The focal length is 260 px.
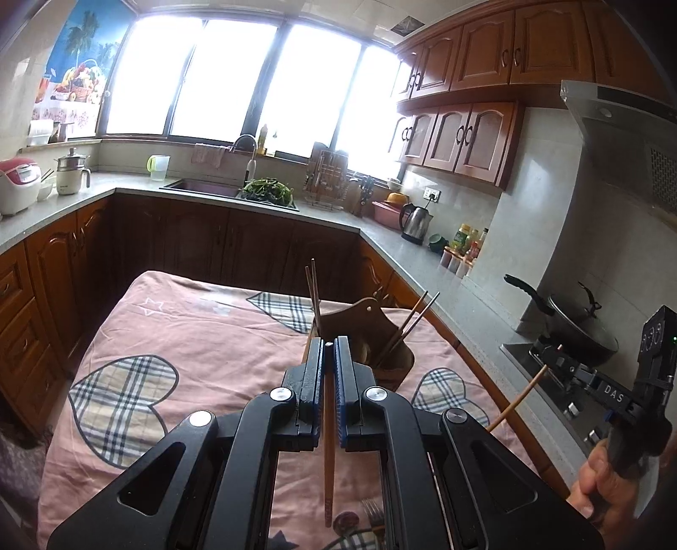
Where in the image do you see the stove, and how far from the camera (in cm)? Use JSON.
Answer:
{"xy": [523, 356], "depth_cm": 56.7}

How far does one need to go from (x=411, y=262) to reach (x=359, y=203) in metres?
0.788

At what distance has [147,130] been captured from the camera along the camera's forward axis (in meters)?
1.451

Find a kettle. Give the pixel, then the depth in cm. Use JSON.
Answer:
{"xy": [417, 218], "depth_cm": 150.1}

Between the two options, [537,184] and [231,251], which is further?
[231,251]

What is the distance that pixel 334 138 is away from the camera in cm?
184.9

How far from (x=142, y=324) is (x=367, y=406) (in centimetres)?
49.3

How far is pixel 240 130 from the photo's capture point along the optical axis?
5.515 feet

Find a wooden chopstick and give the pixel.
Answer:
(328, 457)

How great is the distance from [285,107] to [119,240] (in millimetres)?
1488

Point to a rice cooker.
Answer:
[17, 186]

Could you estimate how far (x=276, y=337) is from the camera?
0.508 meters

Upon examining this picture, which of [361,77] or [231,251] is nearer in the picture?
[231,251]

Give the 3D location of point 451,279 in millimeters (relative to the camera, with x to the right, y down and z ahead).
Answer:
(553, 9, 1063)

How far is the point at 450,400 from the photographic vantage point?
0.451 m

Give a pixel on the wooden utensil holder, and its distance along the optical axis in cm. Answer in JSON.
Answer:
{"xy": [381, 343], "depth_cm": 38.4}

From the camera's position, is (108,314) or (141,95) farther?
(141,95)

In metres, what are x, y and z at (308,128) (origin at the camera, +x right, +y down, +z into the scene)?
(-0.136, -1.151, 1.782)

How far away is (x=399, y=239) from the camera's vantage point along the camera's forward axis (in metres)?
1.493

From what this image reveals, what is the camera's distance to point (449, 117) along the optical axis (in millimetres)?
1133

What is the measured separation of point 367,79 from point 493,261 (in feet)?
5.807

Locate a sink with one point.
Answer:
(203,188)

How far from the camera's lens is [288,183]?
1735mm
